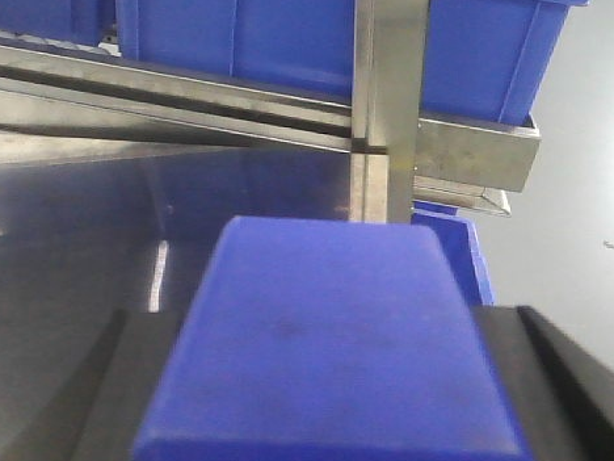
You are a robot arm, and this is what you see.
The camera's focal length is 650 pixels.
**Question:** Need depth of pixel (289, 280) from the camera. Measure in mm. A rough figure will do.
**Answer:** About 99 millimeters.

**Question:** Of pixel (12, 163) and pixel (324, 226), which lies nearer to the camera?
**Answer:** Pixel (324, 226).

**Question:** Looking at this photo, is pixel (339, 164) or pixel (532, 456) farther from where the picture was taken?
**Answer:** Pixel (339, 164).

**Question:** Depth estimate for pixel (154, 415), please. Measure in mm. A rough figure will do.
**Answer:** About 74 millimeters.

